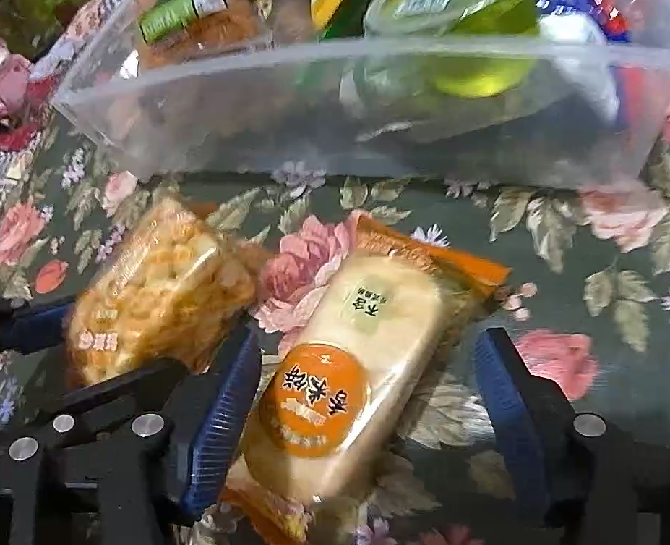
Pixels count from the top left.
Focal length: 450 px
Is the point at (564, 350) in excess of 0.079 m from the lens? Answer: Yes.
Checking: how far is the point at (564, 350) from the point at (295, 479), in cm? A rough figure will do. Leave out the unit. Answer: 8
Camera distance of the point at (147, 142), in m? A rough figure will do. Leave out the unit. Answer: 0.19
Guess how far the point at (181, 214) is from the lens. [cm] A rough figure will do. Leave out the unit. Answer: 15
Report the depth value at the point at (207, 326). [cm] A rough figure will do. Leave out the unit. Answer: 15
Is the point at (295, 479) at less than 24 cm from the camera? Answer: Yes.
